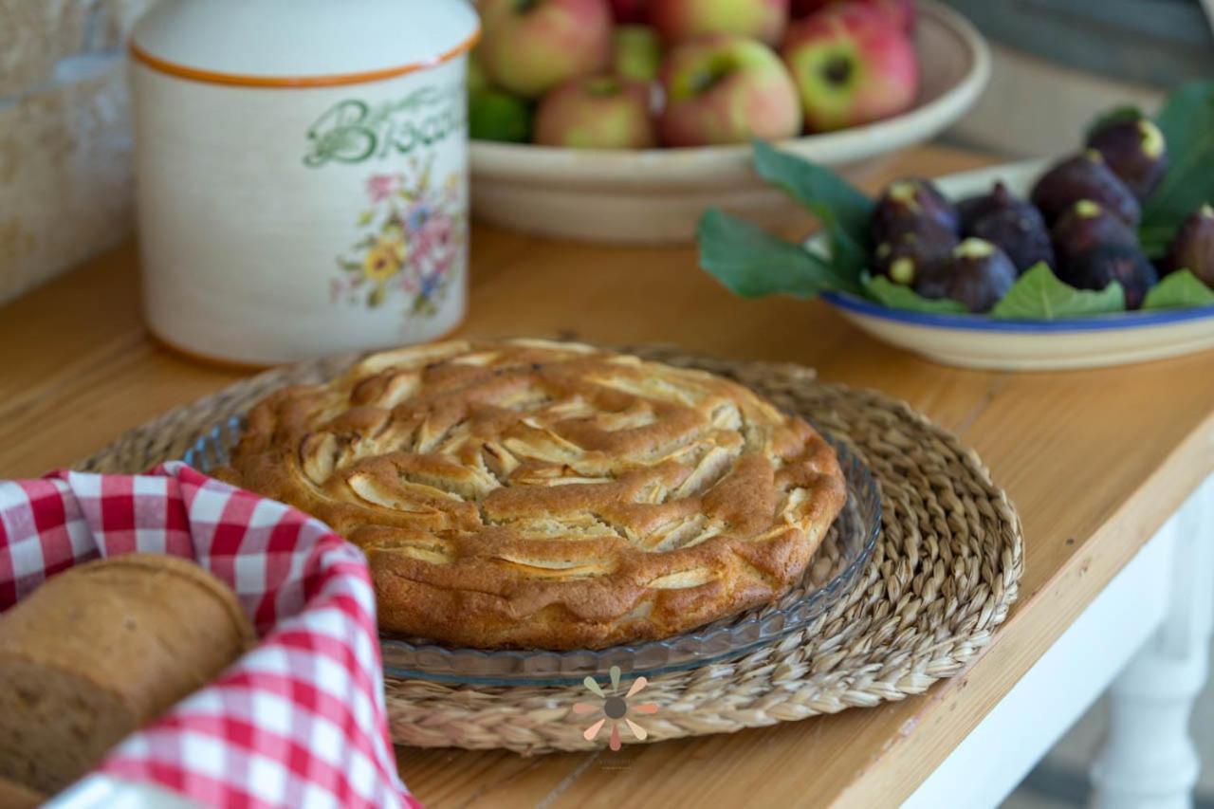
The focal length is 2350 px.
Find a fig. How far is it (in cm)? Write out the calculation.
Position in the image: (1084, 187)
Edges: (1037, 182), (1136, 198)
Apparent span = √((1136 - 1037)² + (198 - 182)²) = 100 px
Actual span ≈ 5.2 cm
Depth = focal length × actual span / apparent span = 2350 × 5.2 / 100 = 122.2 cm
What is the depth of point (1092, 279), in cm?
113.9
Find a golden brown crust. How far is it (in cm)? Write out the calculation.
Position in the image: (550, 491)
Edges: (234, 457), (832, 520)
Apparent span = √((832 - 234)² + (520 - 457)²) = 601 px
Actual span ≈ 24.3 cm
Depth = focal length × actual span / apparent span = 2350 × 24.3 / 601 = 95.0 cm
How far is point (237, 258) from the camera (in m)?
1.118
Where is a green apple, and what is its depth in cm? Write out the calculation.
Position in the image: (726, 94)
Edges: (662, 86), (797, 99)
Apparent span = √((797 - 662)² + (99 - 86)²) = 136 px
Actual span ≈ 7.4 cm
Depth = focal length × actual span / apparent span = 2350 × 7.4 / 136 = 127.9 cm
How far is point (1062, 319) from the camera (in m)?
1.120
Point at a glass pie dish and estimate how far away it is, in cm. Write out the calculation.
Position in the image: (638, 656)
Edges: (187, 462), (853, 583)
Apparent span = √((853 - 187)² + (583 - 462)²) = 677 px
Actual span ≈ 25.6 cm
Depth = focal length × actual span / apparent span = 2350 × 25.6 / 677 = 88.9 cm
